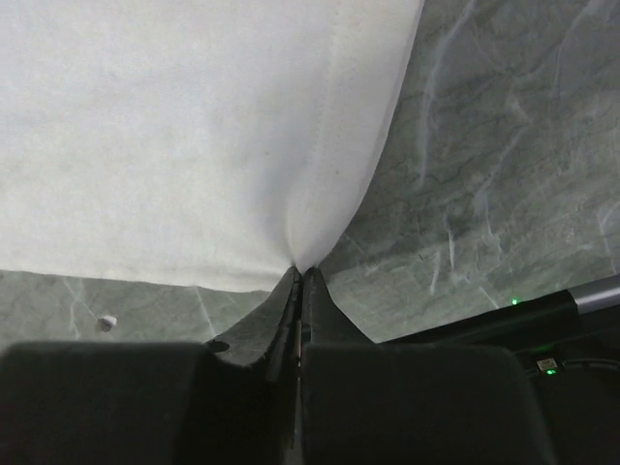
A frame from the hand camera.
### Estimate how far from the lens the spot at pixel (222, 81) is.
~10.5 centimeters.

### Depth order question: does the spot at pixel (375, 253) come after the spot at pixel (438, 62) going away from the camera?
Yes.

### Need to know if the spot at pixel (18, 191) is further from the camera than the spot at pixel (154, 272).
No.

